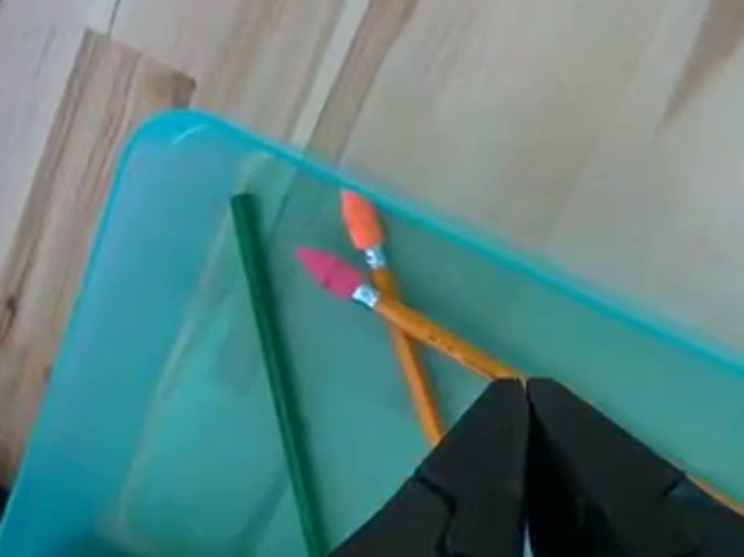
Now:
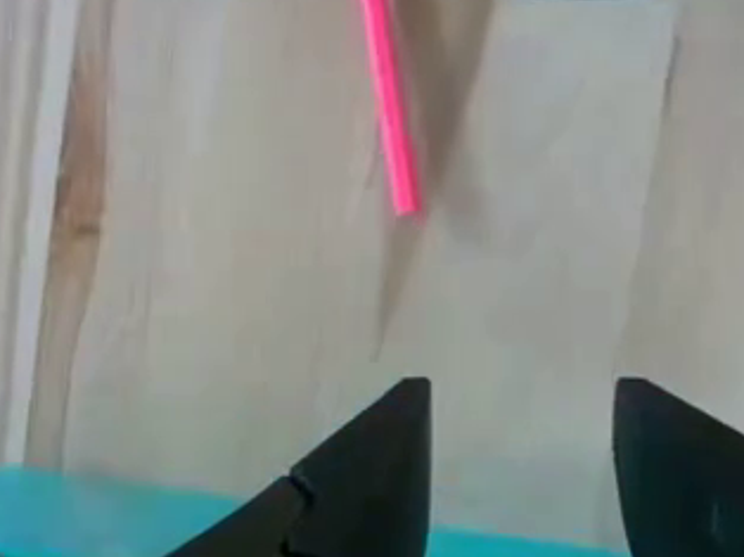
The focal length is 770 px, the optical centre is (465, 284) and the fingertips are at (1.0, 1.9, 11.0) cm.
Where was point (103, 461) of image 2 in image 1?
[376, 167]
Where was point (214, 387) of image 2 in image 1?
[498, 132]
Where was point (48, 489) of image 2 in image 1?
[331, 173]
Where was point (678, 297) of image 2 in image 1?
out of view
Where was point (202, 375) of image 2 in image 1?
[491, 118]
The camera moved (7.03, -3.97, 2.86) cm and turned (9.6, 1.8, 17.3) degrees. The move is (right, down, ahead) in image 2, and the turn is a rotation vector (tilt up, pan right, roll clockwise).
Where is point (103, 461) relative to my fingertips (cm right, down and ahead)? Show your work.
Match in image 1: (376, 167)
Lens distortion: small
With the camera's turn undone = (376, 167) rotated by (-9.6, -1.8, -17.3) degrees = (341, 330)
Shift in x = 341 − 103 = 238 px
Pixels from centre = 341 − 465 = -124 px
Depth = (focal length × move right − pixels from centre × move ahead) ÷ shift = (770 × 7.03 − (-124) × 2.86) ÷ 238 = (5413.1 − (-354.64)) ÷ 238 = 5767.74 ÷ 238 = 24.2 cm
Right of the camera = (x − centre x) × depth ÷ focal length = (103 − 465) × 24.2 ÷ 770 = -11.4 cm
Down from the camera = (y − centre y) × depth ÷ focal length = (461 − 284) × 24.2 ÷ 770 = 5.6 cm
From the fingertips = (right, down, depth) − fingertips = (-11.4, 5.6, 24.2) − (1.0, 1.9, 11.0) = (-12.4, 3.7, 13.2) cm
If I closed now, would that point be between the fingertips? no
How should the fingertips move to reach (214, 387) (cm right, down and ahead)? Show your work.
Match in image 1: (498, 132)
Lens distortion: small
With the camera's turn undone = (498, 132) rotated by (-9.6, -1.8, -17.3) degrees = (447, 262)
Shift in x = 447 − 214 = 233 px
Pixels from centre = 447 − 465 = -18 px
Depth = (focal length × move right − pixels from centre × move ahead) ÷ shift = (770 × 7.03 − (-18) × 2.86) ÷ 233 = (5413.1 − (-51.48)) ÷ 233 = 5464.58 ÷ 233 = 23.5 cm
Right of the camera = (x − centre x) × depth ÷ focal length = (214 − 465) × 23.5 ÷ 770 = -7.7 cm
Down from the camera = (y − centre y) × depth ÷ focal length = (387 − 284) × 23.5 ÷ 770 = 3.1 cm
From the fingertips = (right, down, depth) − fingertips = (-7.7, 3.1, 23.5) − (1.0, 1.9, 11.0) = (-8.7, 1.2, 12.5) cm
If I closed now, would that point be between the fingertips? no
